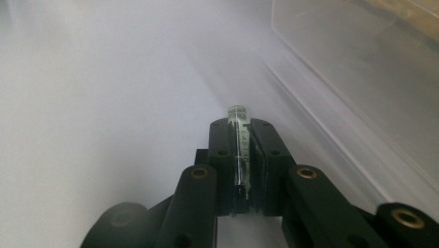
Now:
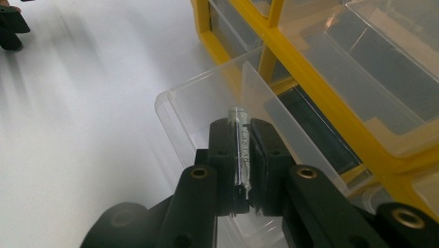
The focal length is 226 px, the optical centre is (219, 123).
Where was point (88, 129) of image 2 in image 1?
[94, 51]
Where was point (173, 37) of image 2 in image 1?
out of view
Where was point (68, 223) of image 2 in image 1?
[53, 195]
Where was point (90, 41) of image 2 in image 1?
out of view
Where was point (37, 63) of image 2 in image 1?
out of view
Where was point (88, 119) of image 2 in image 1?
[95, 37]
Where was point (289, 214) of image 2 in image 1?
on the gripper
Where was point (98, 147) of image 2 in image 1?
[110, 73]
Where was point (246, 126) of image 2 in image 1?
on the gripper
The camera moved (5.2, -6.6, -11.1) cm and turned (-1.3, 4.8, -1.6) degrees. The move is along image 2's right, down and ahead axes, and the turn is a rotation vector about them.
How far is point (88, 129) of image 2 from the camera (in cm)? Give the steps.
Match in image 1: (94, 51)
Lens distortion: small
With the camera's turn undone = (94, 51) rotated by (1.3, -4.8, 1.6) degrees = (69, 37)
Shift in y = 37 - 129 = -92 px
Pixels from centre = 37 - 123 = -86 px
Depth = (focal length * move down - pixels from centre * move ahead) / shift = (226 * (-6.6) - (-86) * (-11.1)) / (-92) = (-1491.6 - 954.6) / (-92) = -2446.2 / (-92) = 26.6 cm
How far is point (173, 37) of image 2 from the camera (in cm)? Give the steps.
Match in image 1: out of view, so can't triangulate
Depth ≈ 32.8 cm
